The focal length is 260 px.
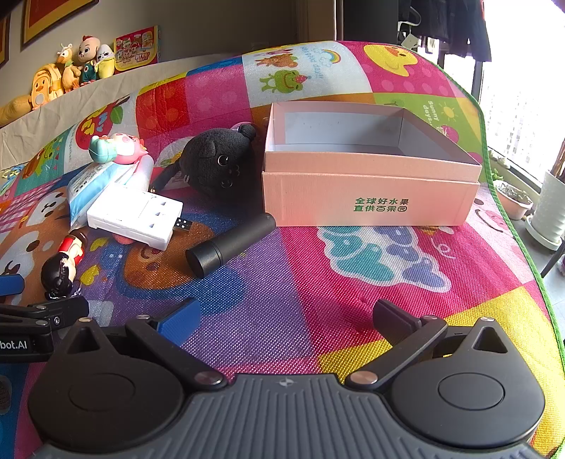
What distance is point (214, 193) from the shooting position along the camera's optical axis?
0.231 meters

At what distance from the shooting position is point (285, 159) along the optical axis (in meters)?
0.183

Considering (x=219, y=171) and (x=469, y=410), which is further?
(x=219, y=171)

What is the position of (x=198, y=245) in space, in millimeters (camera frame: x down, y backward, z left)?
(5, -171, 59)

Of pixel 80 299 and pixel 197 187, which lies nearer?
pixel 80 299

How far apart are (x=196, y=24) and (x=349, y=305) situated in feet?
4.297

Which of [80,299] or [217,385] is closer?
[217,385]

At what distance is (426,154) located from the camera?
279 mm

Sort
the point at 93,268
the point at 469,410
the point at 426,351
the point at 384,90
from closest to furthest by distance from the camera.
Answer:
the point at 469,410 < the point at 426,351 < the point at 93,268 < the point at 384,90

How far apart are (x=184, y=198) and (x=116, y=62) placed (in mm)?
1257

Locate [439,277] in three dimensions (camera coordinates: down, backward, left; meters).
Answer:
(0.029, -0.171, -0.114)

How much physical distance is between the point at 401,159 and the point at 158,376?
0.198m

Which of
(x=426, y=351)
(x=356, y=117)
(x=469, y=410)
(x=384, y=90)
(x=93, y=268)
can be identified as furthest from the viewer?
(x=384, y=90)

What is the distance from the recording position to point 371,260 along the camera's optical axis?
18.8 centimetres

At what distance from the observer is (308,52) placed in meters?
0.384

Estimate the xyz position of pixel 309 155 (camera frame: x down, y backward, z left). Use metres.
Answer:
(-0.058, -0.181, -0.016)

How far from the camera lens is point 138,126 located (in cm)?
37.2

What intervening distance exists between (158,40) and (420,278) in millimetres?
1359

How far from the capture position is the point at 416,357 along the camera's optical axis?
64 millimetres

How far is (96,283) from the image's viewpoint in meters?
0.163

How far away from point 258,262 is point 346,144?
10.02 inches

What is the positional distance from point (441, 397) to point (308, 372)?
0.290 feet

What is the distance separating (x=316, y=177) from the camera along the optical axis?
7.50 inches
